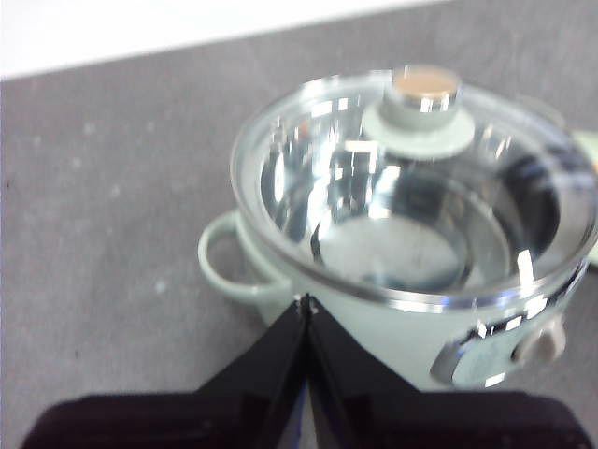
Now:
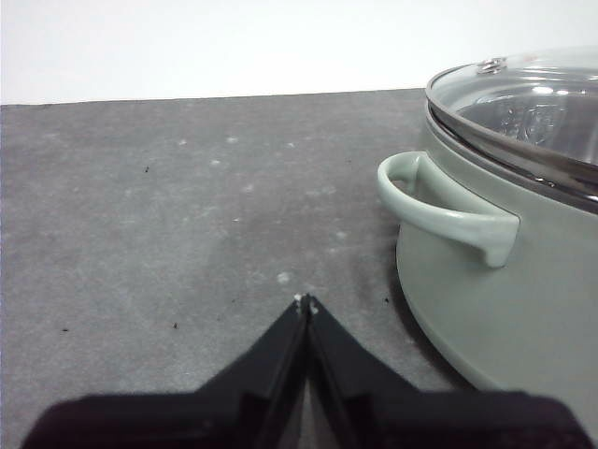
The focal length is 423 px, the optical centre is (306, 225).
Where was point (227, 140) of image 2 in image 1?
[84, 130]
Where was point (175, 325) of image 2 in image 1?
[76, 352]
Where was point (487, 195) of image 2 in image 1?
[272, 260]
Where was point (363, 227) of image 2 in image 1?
hidden
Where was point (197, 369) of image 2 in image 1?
[102, 387]
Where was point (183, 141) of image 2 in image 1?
[38, 139]
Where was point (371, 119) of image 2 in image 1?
[227, 79]
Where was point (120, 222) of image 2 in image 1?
out of view
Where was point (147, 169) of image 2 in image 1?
[8, 184]
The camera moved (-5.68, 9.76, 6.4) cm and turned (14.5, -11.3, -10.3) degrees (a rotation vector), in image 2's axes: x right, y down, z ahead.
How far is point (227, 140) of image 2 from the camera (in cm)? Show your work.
Match in image 1: (84, 130)
Lens distortion: small
With the camera's turn undone = (84, 130) rotated by (-14.5, 11.3, 10.3) degrees = (195, 214)
Parallax in y = 214 - 140 = 74 px
Pixels from centre = 214 - 225 = -11 px
Depth = (focal length * move down - pixels from centre * move ahead) / parallax = (423 * 9.76 - (-11) * 6.4) / 74 = (4128.48 - (-70.4)) / 74 = 4198.88 / 74 = 56.7 cm
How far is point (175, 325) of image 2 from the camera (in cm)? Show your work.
Match in image 1: (76, 352)
Lens distortion: small
With the camera's turn undone = (76, 352) rotated by (-14.5, 11.3, 10.3) degrees = (130, 424)
Parallax in y = 424 - 325 = 99 px
Pixels from centre = 424 - 225 = 199 px
Depth = (focal length * move down - pixels from centre * move ahead) / parallax = (423 * 9.76 - 199 * 6.4) / 99 = (4128.48 - 1273.6) / 99 = 2854.88 / 99 = 28.8 cm
